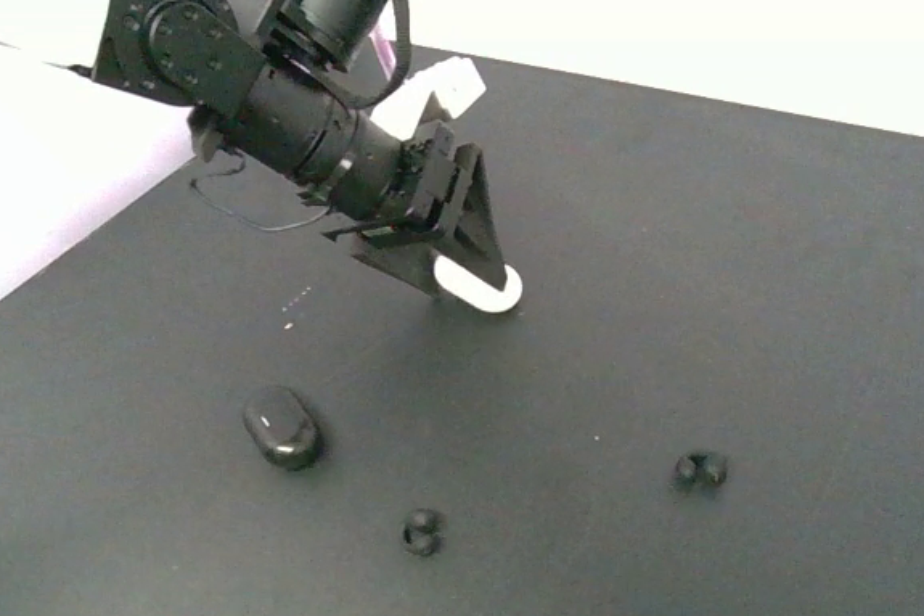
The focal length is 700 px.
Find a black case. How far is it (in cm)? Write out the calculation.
Pixel: (282, 425)
Opposite edges: (258, 445), (311, 412)
Apparent size = sqrt((311 - 258)**2 + (445 - 412)**2) = 62 px
Actual size ~ 3.9 cm
Depth = focal length * actual size / apparent size = 700 * 3.9 / 62 = 44.0 cm
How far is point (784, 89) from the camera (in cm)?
59.7
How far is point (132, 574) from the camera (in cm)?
41.8
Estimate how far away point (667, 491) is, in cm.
38.9
